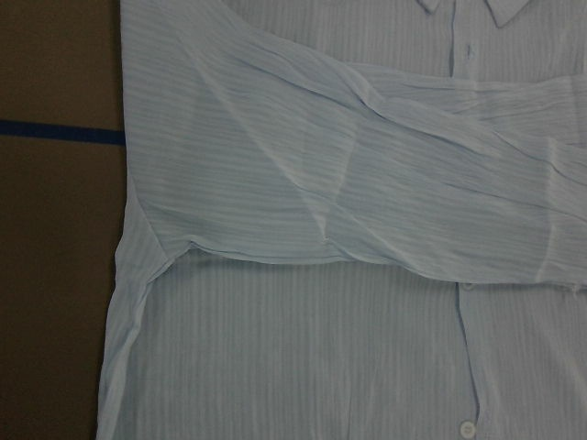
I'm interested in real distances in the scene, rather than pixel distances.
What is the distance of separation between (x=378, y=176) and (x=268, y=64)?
0.378ft

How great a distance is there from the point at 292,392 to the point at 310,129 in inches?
7.27

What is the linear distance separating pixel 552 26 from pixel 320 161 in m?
0.251

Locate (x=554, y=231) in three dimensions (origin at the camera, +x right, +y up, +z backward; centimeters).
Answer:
(20.9, -0.7, -34.2)

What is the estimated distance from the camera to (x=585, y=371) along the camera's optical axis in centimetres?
33.7

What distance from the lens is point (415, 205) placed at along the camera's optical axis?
1.050 feet

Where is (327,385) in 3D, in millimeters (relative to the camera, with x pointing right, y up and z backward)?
(23, -112, -294)

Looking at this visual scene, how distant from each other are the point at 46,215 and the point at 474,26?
0.357m

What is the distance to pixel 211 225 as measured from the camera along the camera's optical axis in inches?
11.30

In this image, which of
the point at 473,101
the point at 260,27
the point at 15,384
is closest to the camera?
the point at 15,384

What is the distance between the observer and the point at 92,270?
0.272 m

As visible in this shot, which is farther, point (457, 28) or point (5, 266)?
point (457, 28)

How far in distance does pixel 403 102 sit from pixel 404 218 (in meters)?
0.091

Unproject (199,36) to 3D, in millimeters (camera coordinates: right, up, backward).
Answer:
(-67, 133, -304)

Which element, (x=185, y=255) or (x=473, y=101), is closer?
(x=185, y=255)

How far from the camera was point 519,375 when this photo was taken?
324 millimetres

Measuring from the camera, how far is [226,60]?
30.7 cm

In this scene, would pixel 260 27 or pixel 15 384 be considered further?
pixel 260 27

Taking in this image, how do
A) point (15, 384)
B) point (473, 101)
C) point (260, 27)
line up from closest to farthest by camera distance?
point (15, 384), point (260, 27), point (473, 101)

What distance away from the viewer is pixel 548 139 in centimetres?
35.5

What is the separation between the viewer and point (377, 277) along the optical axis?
1.017 ft

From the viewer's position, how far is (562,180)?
0.352m

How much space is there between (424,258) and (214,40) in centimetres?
22.0
